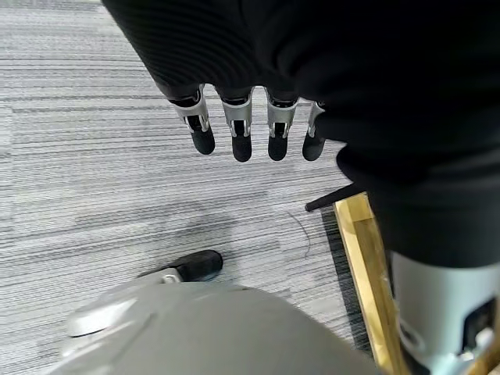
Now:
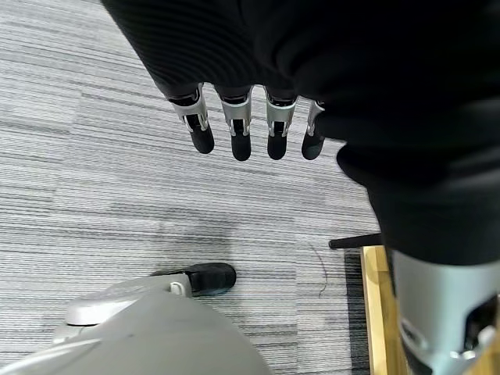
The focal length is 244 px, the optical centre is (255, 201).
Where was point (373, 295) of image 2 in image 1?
[352, 245]
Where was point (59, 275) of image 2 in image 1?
[42, 300]
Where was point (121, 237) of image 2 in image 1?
[96, 249]
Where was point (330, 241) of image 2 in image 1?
[306, 204]
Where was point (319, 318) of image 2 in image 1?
[309, 277]
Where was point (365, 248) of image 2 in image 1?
[337, 204]
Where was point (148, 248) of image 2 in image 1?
[127, 254]
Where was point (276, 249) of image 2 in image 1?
[256, 224]
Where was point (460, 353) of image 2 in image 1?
on the gripper
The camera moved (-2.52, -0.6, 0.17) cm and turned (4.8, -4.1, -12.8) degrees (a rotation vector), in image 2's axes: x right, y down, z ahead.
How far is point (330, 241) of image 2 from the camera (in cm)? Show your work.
Same point in image 1: (306, 204)
Lens distortion: small
Without the rotation = (306, 204) rotated by (-4.8, 4.1, 12.8) degrees = (320, 238)
Disparity in x = 320 − 330 = -10 px
Pixels from centre = 320 − 255 = 65 px
Depth = (focal length × move right − pixels from centre × move ahead) ÷ disparity = (244 × (-2.52) − 65 × 0.17) ÷ (-10) = (-614.88 − 11.05) ÷ (-10) = -625.93 ÷ (-10) = 62.6 cm
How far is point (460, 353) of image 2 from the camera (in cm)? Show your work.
Same point in image 1: it moves with the camera, so can't triangulate
Depth ≈ 6.5 cm
